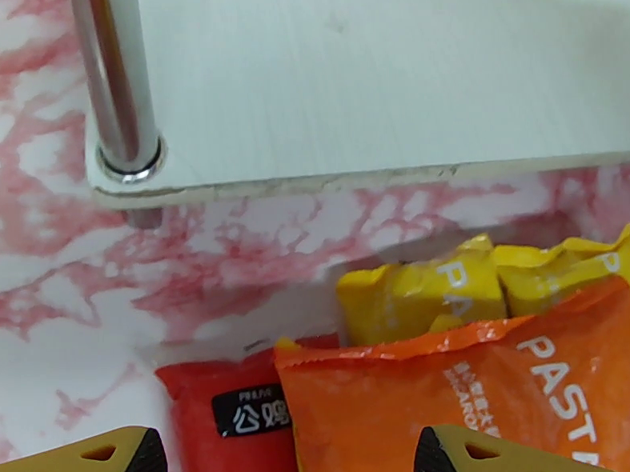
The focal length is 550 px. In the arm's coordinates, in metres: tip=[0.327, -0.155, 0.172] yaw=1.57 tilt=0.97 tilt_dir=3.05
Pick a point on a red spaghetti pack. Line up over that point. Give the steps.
Red spaghetti pack: at (222, 461)
Going straight down, the gripper lands at: (219, 445)
Gap right in the picture ≈ 0.002 m
Gap up in the picture ≈ -0.007 m
Picture right, in the arm's axes = (cos(yaw), sin(yaw)) = (cos(1.57), sin(1.57)) = (0.001, 1.000)
Picture up, in the arm's axes = (-sin(yaw), cos(yaw)) = (-1.000, 0.001)
Move = gap right * picture right + gap up * picture up = 0.002 * (0.001, 1.000) + (-0.007) * (-1.000, 0.001) = (0.007, 0.002) m
New position = tip + move = (0.327, -0.155) + (0.007, 0.002) = (0.334, -0.153) m
Distance to move = sqrt(0.007^2 + 0.002^2) = 0.007 m
Lined up before moving (within 0.02 m)? 0.007 < 0.02, so yes
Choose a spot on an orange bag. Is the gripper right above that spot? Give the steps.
Orange bag: at (455, 397)
Going straight down, the gripper lands at: (219, 445)
Gap right in the picture ≈ 0.086 m
Gap up in the picture ≈ 0.013 m
Picture right, in the arm's axes = (cos(yaw), sin(yaw)) = (cos(1.57), sin(1.57)) = (0.001, 1.000)
Picture up, in the arm's axes = (-sin(yaw), cos(yaw)) = (-1.000, 0.001)
Move = gap right * picture right + gap up * picture up = 0.086 * (0.001, 1.000) + 0.013 * (-1.000, 0.001) = (-0.013, 0.086) m
New position = tip + move = (0.327, -0.155) + (-0.013, 0.086) = (0.314, -0.069) m
Distance to move = sqrt((-0.013)^2 + 0.086^2) = 0.087 m
Lined up (within 0.02 m)? 0.087 >= 0.02, so no
